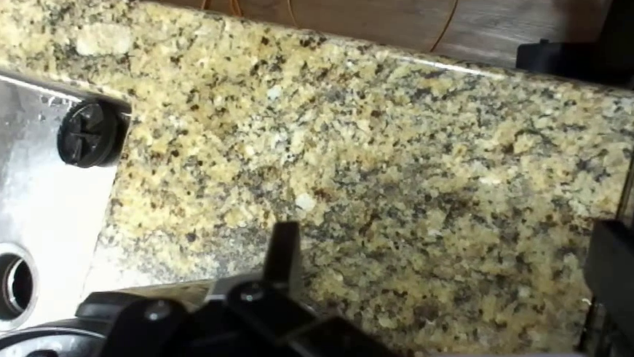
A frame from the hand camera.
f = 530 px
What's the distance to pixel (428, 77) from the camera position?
roughly 15.4 inches
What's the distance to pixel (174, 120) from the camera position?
roughly 18.4 inches
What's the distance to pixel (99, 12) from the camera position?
roughly 20.1 inches
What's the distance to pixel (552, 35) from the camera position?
roughly 46.7 inches
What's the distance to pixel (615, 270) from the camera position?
roughly 5.5 inches
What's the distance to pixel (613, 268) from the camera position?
roughly 5.5 inches
